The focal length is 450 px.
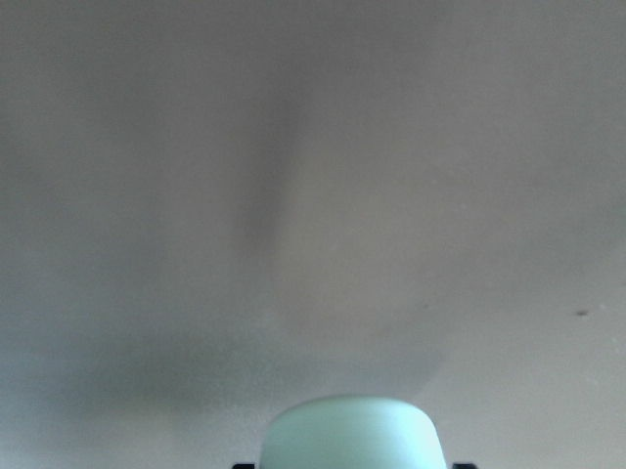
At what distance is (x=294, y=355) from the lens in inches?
6.14

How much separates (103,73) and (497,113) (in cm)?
7.6

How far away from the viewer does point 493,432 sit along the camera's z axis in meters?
0.22

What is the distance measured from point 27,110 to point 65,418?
0.471 feet

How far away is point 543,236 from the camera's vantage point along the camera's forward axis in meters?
0.12

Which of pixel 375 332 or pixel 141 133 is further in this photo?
pixel 375 332

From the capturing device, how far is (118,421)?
18.6cm

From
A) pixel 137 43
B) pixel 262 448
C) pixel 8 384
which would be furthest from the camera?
pixel 8 384

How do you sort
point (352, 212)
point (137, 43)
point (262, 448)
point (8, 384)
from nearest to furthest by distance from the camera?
1. point (137, 43)
2. point (352, 212)
3. point (262, 448)
4. point (8, 384)

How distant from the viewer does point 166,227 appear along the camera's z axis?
0.358 ft

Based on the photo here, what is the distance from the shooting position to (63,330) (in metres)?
0.14

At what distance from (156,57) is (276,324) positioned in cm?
8.8

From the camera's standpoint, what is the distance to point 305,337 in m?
0.15

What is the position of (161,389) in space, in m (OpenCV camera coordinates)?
(-0.057, 0.058, 0.168)

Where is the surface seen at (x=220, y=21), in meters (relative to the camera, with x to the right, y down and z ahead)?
(-0.016, -0.036, 0.076)

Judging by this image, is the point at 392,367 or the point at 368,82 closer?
the point at 368,82

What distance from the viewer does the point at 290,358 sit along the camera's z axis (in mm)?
158

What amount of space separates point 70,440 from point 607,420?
25.1 cm

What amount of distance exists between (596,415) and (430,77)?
20.7 cm

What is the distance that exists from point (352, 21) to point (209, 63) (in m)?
0.03

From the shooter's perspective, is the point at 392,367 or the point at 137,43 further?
the point at 392,367

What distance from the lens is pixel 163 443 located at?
0.671 ft

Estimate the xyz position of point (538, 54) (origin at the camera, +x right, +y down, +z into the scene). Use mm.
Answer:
(42, -33, 84)
